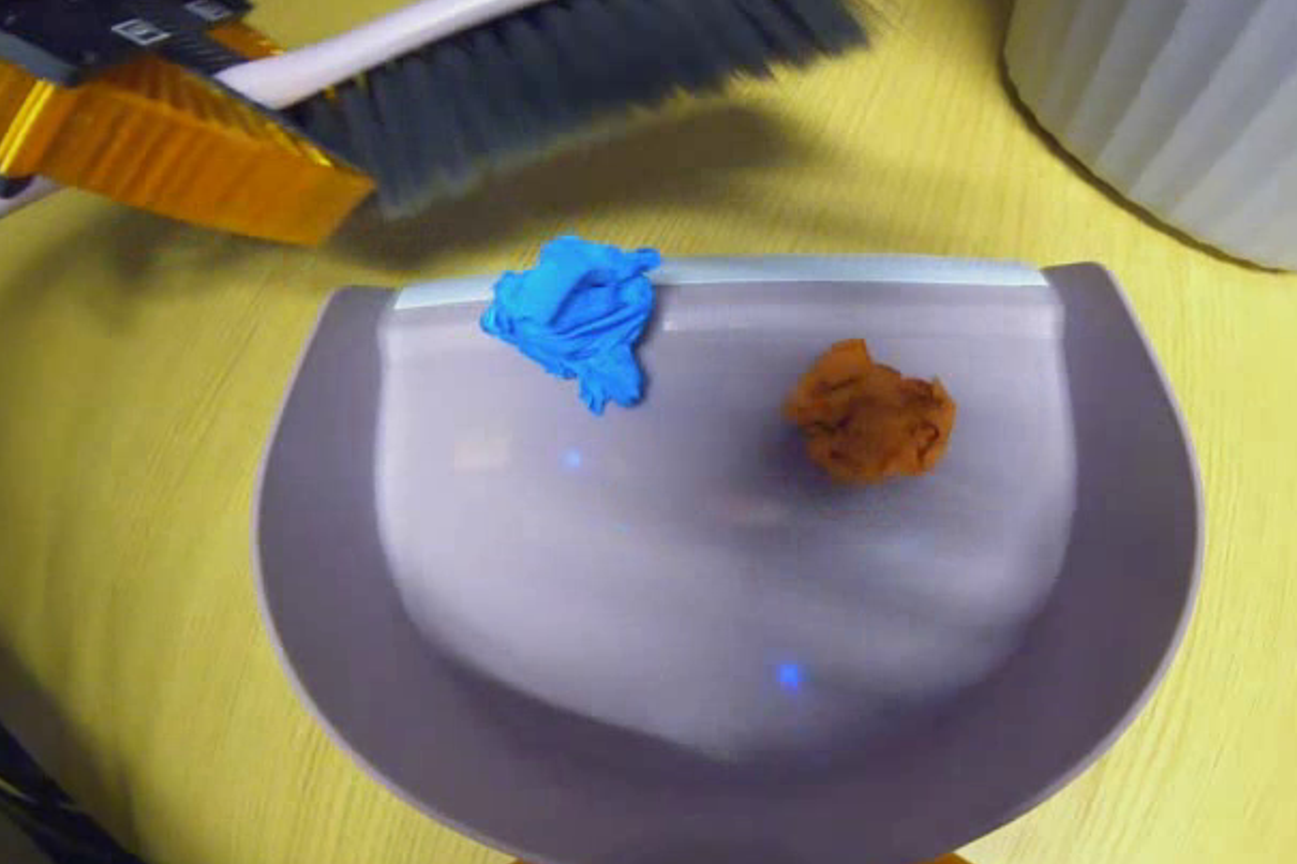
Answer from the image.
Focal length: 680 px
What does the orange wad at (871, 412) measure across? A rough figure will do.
4 centimetres.
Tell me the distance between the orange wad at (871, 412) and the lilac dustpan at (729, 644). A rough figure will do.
7 centimetres.
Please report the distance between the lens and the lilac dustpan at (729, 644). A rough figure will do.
16 centimetres.
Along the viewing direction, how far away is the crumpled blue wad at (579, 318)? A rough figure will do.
16 centimetres.
